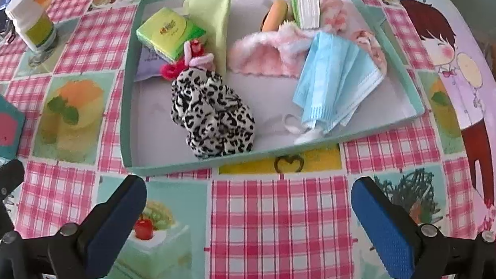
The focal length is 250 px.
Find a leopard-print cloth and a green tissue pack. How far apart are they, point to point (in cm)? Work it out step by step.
Leopard-print cloth: pixel (212, 119), depth ≈ 19.6 cm
Green tissue pack: pixel (170, 33), depth ≈ 23.4 cm
Difference in the image plane ≈ 9.8 cm
Depth difference = 23.4 - 19.6 = 3.8 cm
Straight-line distance = √(difference in the image plane² + depth difference²) = √(9.8² + 3.8²) = 10.5 cm
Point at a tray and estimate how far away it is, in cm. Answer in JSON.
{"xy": [126, 103], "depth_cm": 21.6}
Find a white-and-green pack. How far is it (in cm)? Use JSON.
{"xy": [306, 3], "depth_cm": 21.5}
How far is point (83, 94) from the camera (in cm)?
25.0
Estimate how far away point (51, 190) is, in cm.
19.5
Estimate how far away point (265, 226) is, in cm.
18.6
